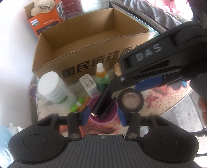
Q1. Say whether the empty open cardboard box at [90, 39] is located less than 10 cm from the camera that shot this. True or false?
A1. false

Q2. Say whether the black tape roll at [131, 100] is located less than 10 cm from the camera that shot this. True or false?
A2. false

Q3. Say whether the small green tube at [77, 105] is located less than 30 cm from the camera that shot this. True or false?
A3. true

Q4. Say whether the black tube at [102, 100] is located less than 10 cm from the camera that shot this. True or false?
A4. false

Q5. Say whether the white charger at [89, 86] is located less than 10 cm from the camera that shot this. True or false?
A5. false

Q6. Say whether the purple cup at [112, 115] is located less than 11 cm from the camera that shot this. True or false?
A6. false

Q7. Please compute the straight-line distance between the purple cup at [112, 115] and the white charger at [89, 86]. (Unit: cm) Reply in plain English.
A7. The distance separating the purple cup at [112, 115] and the white charger at [89, 86] is roughly 7.0 cm.

